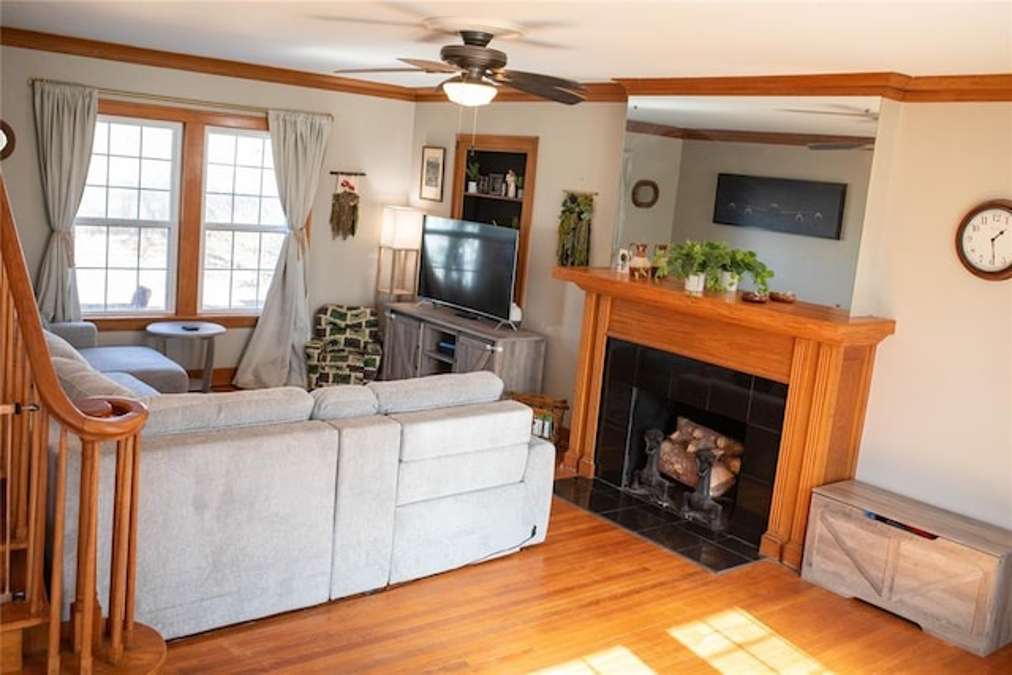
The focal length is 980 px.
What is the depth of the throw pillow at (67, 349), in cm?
462.9
